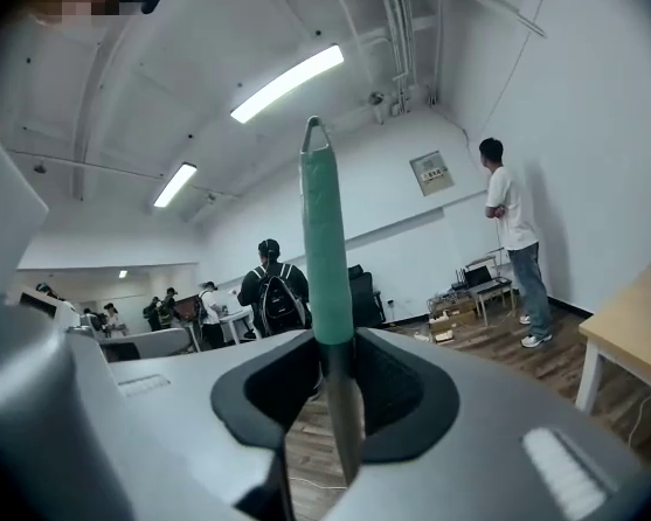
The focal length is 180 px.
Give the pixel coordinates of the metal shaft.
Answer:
[343, 418]

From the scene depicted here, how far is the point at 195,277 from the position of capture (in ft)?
14.39

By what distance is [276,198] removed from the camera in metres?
3.08

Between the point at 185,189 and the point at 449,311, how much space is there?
4896 mm

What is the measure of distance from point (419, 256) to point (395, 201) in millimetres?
844

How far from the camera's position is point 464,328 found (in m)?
1.61

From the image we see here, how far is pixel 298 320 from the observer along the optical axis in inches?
54.62

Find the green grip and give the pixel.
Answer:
(321, 231)

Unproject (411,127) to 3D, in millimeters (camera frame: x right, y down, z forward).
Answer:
(1279, -1976, 2048)

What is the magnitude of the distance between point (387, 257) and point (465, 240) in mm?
1119

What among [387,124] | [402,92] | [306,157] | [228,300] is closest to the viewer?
[306,157]

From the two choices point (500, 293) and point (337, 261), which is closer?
point (337, 261)

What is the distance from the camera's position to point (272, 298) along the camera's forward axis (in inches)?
54.46

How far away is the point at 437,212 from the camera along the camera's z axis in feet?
6.89

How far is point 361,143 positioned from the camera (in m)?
2.38

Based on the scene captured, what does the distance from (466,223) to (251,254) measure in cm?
366.5

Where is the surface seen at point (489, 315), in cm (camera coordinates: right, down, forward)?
(189.0, 70.0, 157.1)

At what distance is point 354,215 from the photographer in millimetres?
2535

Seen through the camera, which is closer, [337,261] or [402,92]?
[337,261]
